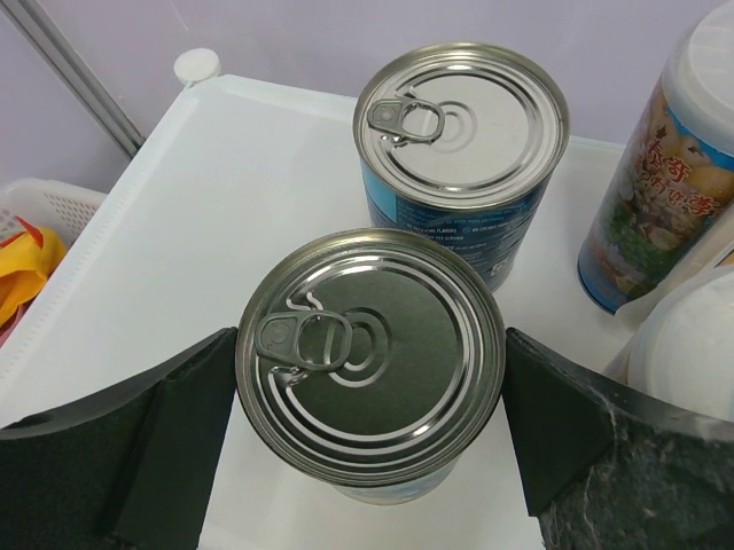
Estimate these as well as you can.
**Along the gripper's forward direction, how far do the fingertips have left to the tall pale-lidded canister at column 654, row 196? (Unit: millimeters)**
53 millimeters.

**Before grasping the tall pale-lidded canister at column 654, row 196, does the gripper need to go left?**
No.

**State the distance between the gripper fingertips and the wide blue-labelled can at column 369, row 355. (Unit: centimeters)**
1.0 centimeters.

